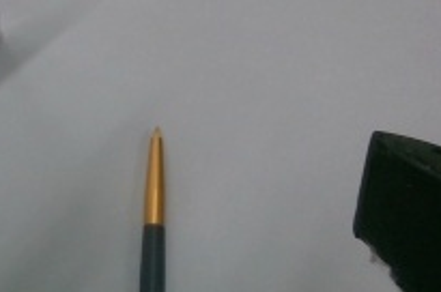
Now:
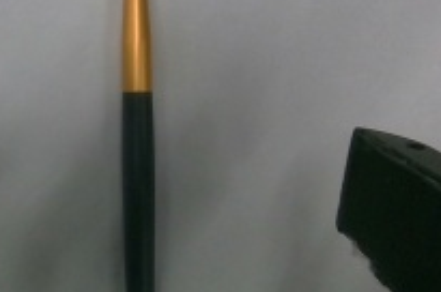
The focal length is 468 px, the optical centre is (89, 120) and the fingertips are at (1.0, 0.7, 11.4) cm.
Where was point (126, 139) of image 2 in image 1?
[144, 259]
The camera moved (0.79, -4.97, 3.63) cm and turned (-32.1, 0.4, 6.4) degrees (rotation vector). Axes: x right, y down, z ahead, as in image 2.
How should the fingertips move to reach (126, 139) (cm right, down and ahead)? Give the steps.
Same point in image 1: (144, 259)
Lens distortion: small
Corrected for the turn = (144, 259) rotated by (32.1, -0.4, -6.4) degrees = (141, -17)
Shift in y = -17 − 139 = -156 px
Pixels from centre = -17 − 120 = -137 px
Depth = (focal length × move down − pixels from centre × move ahead) ÷ shift = (468 × (-4.97) − (-137) × 3.63) ÷ (-156) = (-2325.96 − (-497.31)) ÷ (-156) = -1828.65 ÷ (-156) = 11.7 cm
Right of the camera = (x − centre x) × depth ÷ focal length = (126 − 89) × 11.7 ÷ 468 = 0.9 cm
Down from the camera = (y − centre y) × depth ÷ focal length = (139 − 120) × 11.7 ÷ 468 = 0.5 cm
Offset = (right, down, depth) − fingertips = (0.9, 0.5, 11.7) − (1.0, 0.7, 11.4) = (-0.1, -0.2, 0.3) cm
Is that point where the fingertips would close? yes
